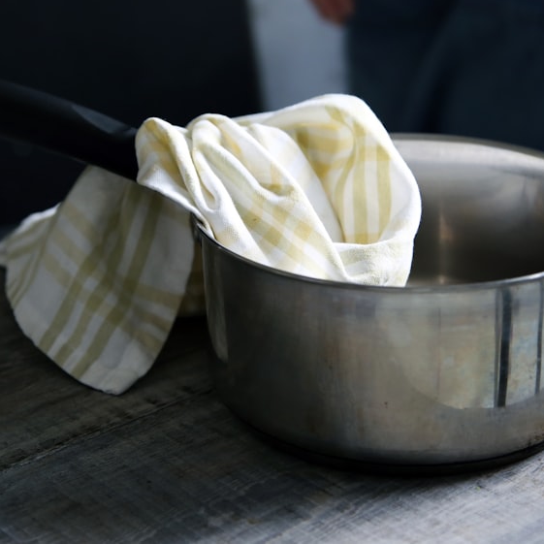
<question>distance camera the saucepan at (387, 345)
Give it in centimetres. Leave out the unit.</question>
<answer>66.8</answer>
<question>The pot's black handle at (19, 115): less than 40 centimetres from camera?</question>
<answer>No</answer>
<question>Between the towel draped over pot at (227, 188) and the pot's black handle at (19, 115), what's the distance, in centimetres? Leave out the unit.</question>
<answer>11.5</answer>
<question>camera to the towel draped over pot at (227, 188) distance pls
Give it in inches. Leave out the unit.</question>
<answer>29.1</answer>
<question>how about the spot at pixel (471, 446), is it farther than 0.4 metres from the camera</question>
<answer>Yes</answer>
